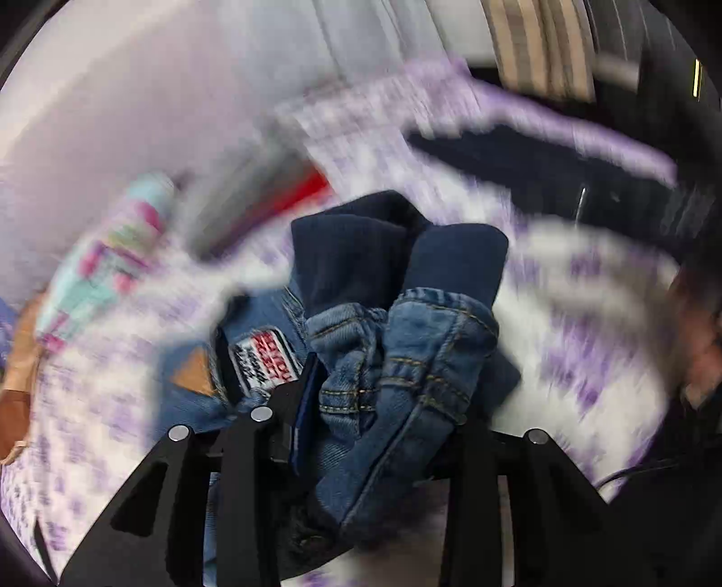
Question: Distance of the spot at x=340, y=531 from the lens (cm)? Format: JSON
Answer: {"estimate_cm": 6.5}

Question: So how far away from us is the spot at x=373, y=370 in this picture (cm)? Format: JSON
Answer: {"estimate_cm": 9.4}

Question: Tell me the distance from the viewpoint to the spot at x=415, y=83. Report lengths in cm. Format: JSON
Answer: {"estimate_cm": 62.1}

